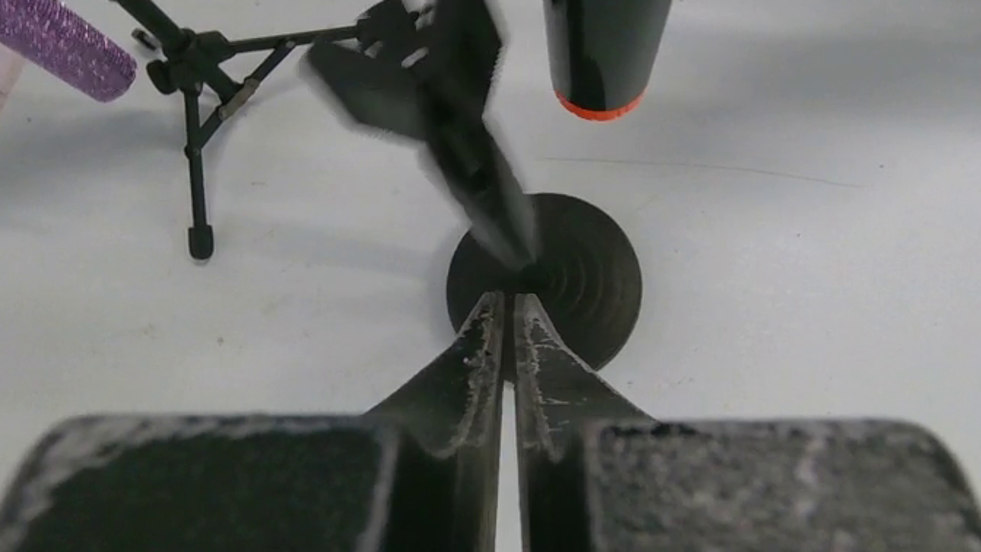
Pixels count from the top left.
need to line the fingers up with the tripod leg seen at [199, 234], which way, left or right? I'd say left.
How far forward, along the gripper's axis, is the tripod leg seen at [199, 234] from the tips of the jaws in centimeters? Something like 17.1 centimeters.
